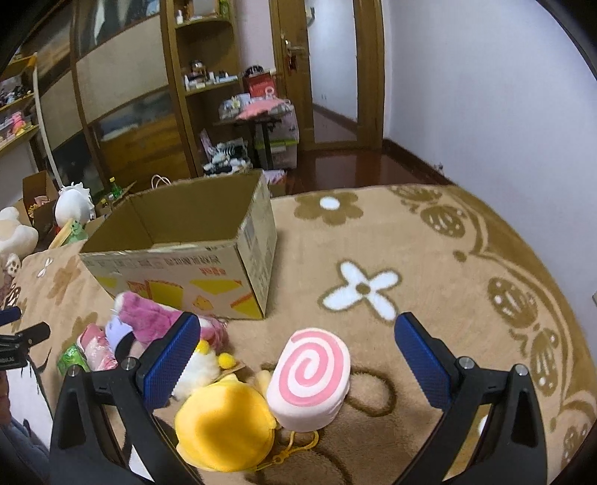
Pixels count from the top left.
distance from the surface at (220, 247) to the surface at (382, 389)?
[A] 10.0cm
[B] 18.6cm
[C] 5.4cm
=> [B] 18.6cm
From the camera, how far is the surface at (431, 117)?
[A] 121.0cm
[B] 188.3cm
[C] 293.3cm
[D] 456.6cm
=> [A] 121.0cm
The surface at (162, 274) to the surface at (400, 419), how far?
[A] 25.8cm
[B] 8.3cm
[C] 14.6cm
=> [A] 25.8cm
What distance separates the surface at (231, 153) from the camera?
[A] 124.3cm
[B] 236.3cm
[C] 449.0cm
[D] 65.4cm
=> [A] 124.3cm
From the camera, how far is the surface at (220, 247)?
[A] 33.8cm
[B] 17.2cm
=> [B] 17.2cm
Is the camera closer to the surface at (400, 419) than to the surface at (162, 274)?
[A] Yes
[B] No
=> [A] Yes
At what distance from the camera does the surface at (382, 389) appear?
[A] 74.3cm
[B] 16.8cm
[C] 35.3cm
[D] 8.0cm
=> [B] 16.8cm
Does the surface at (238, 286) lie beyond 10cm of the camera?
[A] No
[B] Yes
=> [B] Yes
